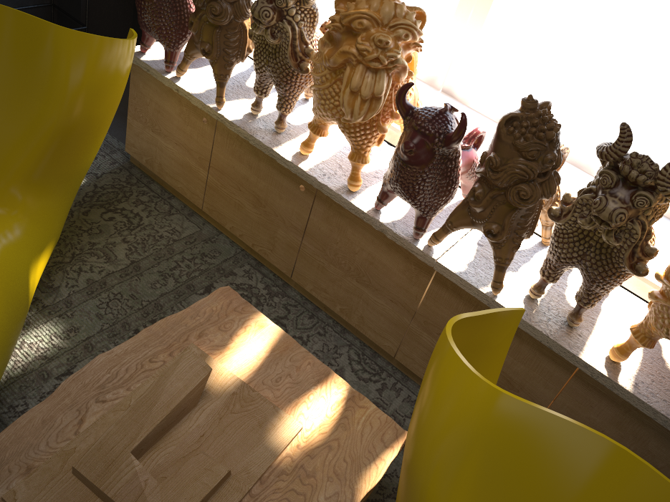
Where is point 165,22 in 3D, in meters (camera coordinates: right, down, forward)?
(-0.56, -0.76, 2.05)

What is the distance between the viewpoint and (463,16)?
7.84ft

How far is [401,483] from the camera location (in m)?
1.20

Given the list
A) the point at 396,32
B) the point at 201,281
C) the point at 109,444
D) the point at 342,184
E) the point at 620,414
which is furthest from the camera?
the point at 201,281

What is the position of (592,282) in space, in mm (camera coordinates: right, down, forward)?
(640, 77, 1577)

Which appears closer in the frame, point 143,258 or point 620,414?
point 620,414

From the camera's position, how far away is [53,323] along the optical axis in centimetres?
194

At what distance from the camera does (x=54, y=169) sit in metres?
1.70

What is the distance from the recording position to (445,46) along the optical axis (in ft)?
8.16

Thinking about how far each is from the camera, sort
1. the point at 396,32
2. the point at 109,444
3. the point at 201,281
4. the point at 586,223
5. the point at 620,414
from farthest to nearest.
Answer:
1. the point at 201,281
2. the point at 620,414
3. the point at 396,32
4. the point at 586,223
5. the point at 109,444

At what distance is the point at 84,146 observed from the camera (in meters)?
1.71

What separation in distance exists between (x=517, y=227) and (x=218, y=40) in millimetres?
1085

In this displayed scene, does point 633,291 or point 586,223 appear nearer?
point 586,223

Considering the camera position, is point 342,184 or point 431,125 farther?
point 342,184

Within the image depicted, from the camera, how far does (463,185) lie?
199 centimetres

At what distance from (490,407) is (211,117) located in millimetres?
1509

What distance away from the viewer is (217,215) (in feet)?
7.72

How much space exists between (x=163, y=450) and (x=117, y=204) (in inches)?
49.3

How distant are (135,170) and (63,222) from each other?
2.49 ft

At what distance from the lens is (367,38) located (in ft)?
5.09

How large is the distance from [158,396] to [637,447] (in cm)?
122

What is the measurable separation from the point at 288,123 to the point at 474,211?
2.58 ft

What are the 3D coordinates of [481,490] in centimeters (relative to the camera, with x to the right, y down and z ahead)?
(24, 39, 106)
